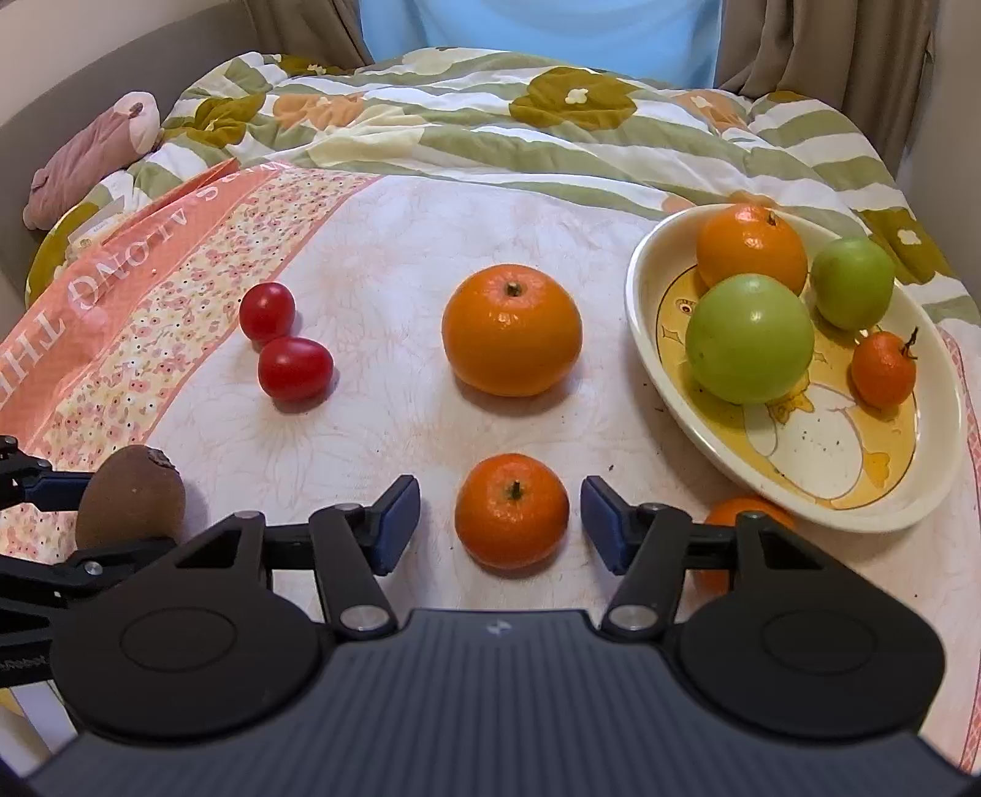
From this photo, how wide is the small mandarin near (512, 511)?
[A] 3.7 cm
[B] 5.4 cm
[A] 3.7 cm
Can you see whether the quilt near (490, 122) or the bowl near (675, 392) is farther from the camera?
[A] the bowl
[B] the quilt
[B] the quilt
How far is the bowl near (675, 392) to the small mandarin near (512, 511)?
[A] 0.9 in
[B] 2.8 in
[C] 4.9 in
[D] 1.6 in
[B] 2.8 in
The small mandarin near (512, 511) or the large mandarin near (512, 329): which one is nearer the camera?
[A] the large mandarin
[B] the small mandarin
[B] the small mandarin
